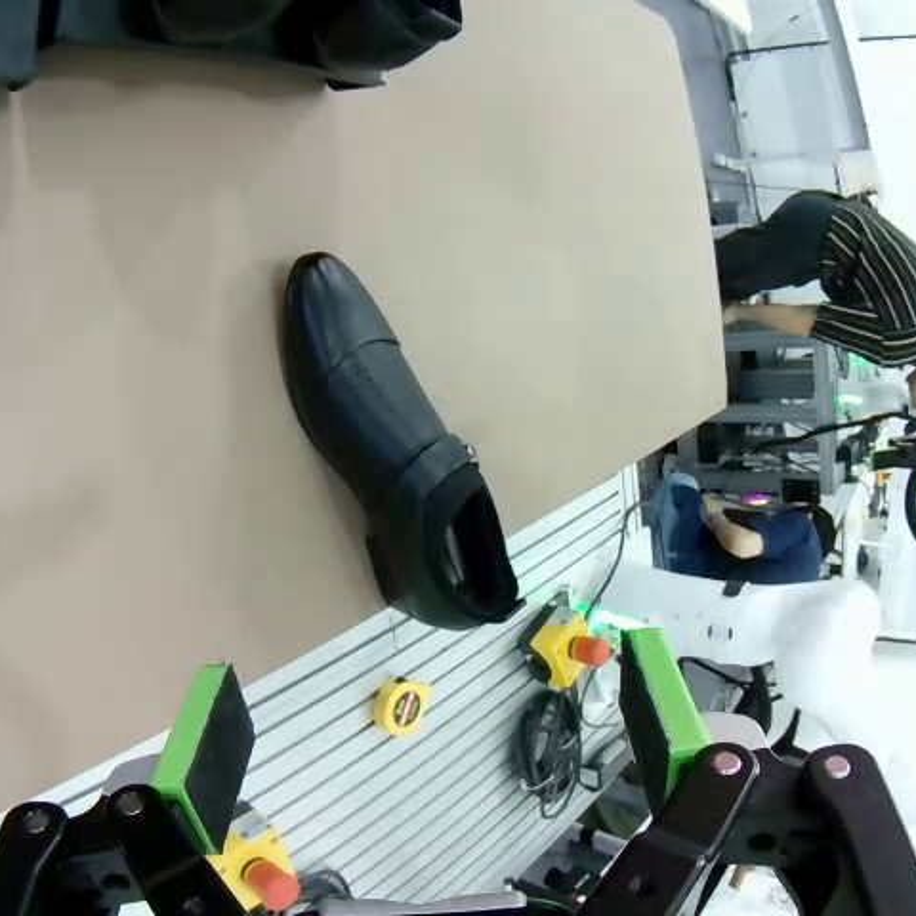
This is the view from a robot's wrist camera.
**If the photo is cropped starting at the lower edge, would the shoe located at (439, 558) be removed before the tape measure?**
No

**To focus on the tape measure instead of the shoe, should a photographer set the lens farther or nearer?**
Farther

